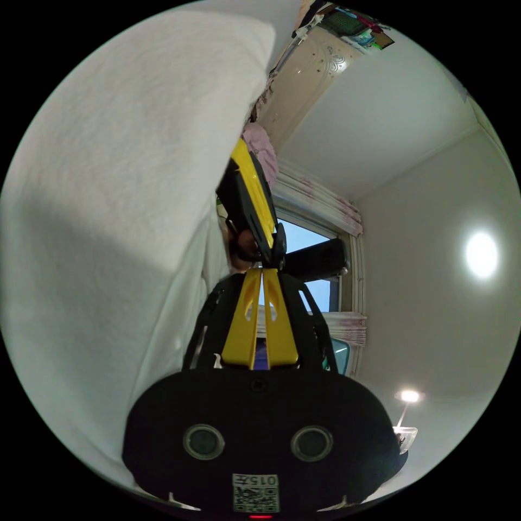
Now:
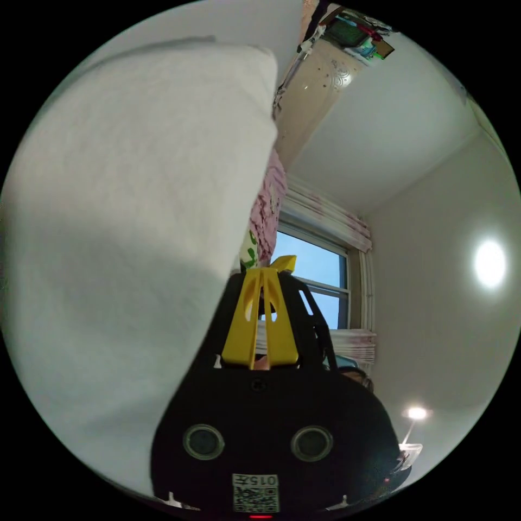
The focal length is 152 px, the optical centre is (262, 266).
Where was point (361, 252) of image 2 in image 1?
[352, 236]
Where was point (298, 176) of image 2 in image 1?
[289, 159]
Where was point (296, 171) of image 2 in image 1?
[286, 154]
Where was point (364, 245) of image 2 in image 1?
[355, 229]
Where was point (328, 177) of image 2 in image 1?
[319, 160]
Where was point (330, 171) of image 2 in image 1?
[322, 155]
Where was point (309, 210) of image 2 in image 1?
[300, 193]
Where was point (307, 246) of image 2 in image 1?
[298, 229]
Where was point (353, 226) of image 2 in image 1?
[344, 210]
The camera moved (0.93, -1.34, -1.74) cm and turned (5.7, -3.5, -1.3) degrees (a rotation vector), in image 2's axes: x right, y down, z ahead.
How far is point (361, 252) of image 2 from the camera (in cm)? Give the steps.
Match in image 1: (352, 236)
Lens distortion: too large to triangulate
Depth by eye ≈ 318.1 cm
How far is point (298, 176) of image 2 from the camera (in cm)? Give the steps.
Match in image 1: (289, 159)
Lens distortion: too large to triangulate
Depth by eye ≈ 300.2 cm
